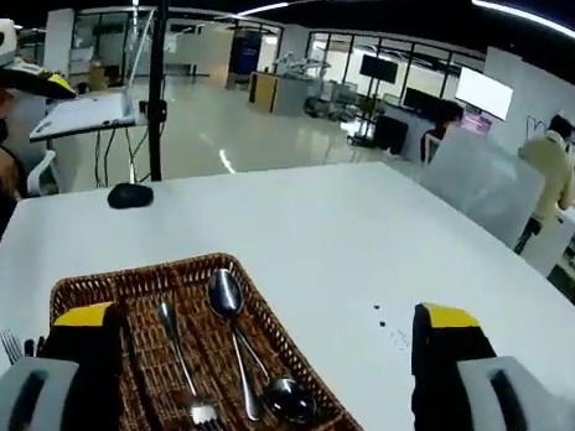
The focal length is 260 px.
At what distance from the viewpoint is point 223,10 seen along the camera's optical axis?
4.749 metres

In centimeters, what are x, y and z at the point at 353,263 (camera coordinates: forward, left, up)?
(46.3, -12.1, -8.7)

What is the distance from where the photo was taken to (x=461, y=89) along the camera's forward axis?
6.924ft

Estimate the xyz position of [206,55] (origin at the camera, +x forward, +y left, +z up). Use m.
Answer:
(5.214, 1.878, 3.840)

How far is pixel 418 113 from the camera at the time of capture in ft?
12.329

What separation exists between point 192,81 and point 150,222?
623.3 cm

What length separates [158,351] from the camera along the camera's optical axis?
24.8cm

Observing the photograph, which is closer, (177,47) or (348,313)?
(348,313)

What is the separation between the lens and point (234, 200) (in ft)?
1.860

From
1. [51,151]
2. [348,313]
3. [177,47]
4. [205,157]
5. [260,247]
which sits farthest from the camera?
[177,47]

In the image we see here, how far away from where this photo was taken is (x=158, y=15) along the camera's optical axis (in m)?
0.466

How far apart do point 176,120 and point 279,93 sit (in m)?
2.055

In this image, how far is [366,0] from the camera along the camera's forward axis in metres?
3.712

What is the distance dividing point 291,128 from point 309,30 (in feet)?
11.023

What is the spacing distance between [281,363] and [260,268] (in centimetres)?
17.3

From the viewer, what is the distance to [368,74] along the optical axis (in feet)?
12.019

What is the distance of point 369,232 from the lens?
1.839 feet

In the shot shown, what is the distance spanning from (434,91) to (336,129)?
94.42 inches

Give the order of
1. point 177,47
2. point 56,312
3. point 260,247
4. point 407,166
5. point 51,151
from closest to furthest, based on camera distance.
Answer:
point 56,312, point 260,247, point 51,151, point 407,166, point 177,47

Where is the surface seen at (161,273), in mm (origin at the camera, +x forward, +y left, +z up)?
(304, 159, -77)

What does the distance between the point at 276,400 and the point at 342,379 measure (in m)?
0.092

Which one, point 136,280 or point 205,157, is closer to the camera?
point 136,280

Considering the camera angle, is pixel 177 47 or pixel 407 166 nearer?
pixel 407 166
